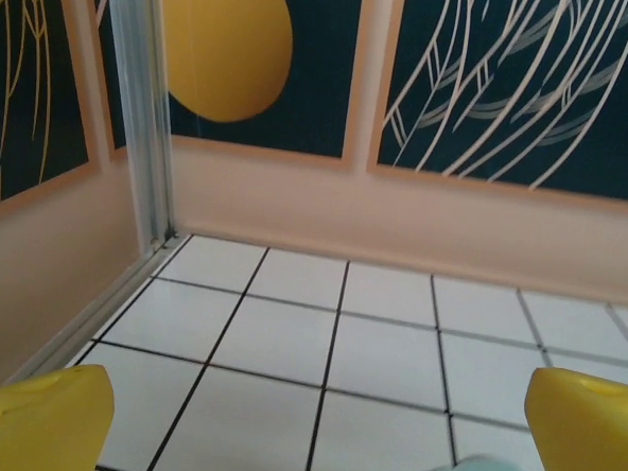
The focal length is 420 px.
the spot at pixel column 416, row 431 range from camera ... 312 mm
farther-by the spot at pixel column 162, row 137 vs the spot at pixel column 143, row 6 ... 72 mm
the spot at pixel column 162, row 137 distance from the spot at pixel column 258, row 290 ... 230 mm
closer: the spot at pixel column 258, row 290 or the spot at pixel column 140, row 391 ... The spot at pixel column 140, row 391
